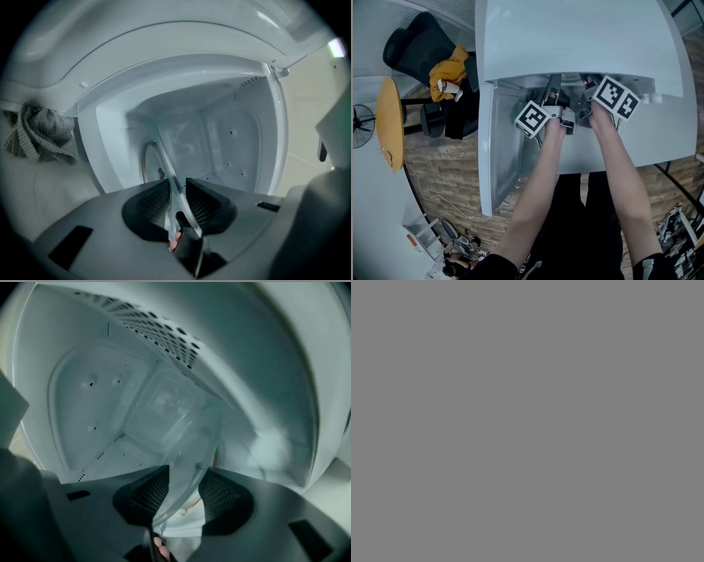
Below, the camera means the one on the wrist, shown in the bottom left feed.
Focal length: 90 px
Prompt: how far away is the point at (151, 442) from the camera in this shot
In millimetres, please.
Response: 321 millimetres.

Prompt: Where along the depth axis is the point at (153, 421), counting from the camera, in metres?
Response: 0.29 metres.

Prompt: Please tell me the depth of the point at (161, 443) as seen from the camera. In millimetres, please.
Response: 321 millimetres.

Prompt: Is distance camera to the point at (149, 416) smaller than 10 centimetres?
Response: No.

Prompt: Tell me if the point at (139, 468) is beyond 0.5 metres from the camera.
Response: No.

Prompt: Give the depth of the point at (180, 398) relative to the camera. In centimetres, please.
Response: 26 centimetres.

